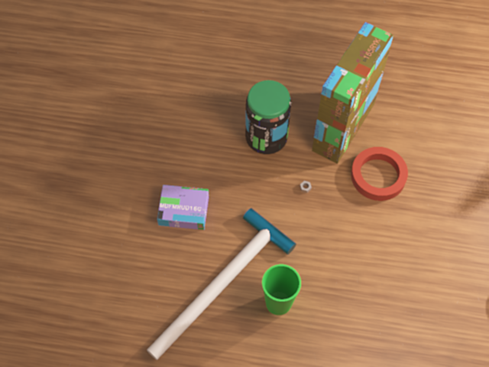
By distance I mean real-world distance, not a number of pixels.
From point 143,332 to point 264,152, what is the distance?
423 millimetres

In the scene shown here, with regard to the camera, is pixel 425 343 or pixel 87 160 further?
pixel 87 160

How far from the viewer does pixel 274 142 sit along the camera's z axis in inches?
59.19

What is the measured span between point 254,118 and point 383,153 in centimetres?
27.5

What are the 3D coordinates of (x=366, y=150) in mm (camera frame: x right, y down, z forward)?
(239, -65, 1525)

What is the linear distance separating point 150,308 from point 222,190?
10.61 inches

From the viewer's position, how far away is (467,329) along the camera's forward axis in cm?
138.5

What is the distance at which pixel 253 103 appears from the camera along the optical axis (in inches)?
56.21

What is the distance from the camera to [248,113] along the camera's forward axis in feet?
4.748

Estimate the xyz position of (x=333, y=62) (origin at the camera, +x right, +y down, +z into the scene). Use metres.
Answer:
(0.189, -0.258, 1.651)

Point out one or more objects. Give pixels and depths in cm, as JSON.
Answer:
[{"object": "jar", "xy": [267, 117], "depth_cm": 142.5}, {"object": "hammer", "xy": [224, 278], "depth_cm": 139.9}]

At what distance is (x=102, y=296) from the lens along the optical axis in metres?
1.409

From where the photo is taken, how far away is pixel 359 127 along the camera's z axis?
156.6cm

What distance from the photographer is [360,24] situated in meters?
1.698

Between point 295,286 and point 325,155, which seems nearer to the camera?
point 295,286

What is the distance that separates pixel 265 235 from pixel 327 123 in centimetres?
23.8

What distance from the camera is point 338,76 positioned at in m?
1.358

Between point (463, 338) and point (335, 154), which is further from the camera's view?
point (335, 154)
